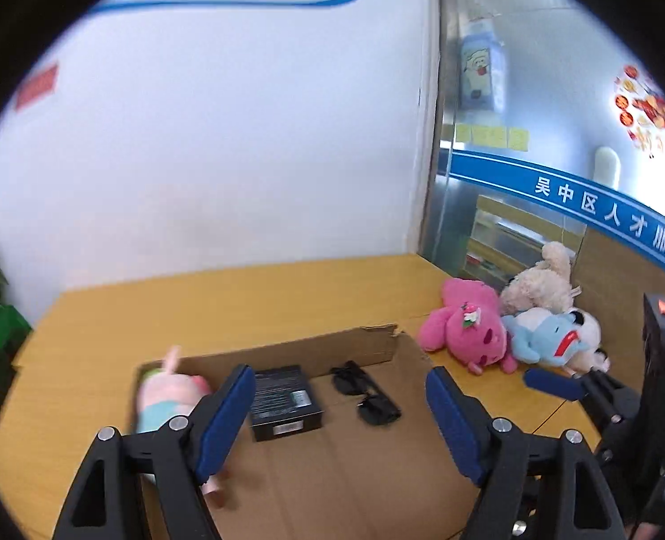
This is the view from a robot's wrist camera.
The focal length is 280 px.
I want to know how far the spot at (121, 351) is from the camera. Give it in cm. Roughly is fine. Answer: 43 cm.
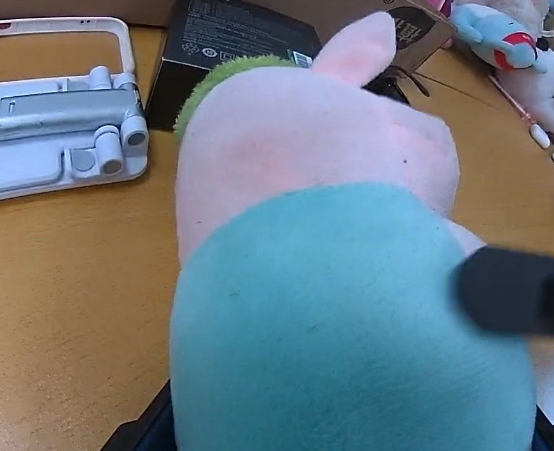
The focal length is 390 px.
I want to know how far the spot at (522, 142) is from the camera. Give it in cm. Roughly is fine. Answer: 52 cm.
